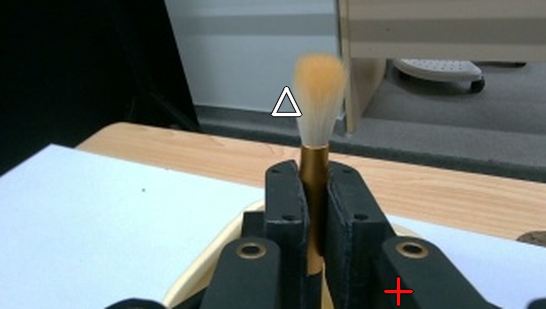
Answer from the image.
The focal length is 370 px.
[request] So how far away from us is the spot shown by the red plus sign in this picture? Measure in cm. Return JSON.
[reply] {"value_cm": 6.2}
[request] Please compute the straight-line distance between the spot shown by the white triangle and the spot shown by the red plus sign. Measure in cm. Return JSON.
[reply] {"value_cm": 152.3}
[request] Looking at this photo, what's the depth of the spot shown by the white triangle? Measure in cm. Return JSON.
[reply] {"value_cm": 156.4}
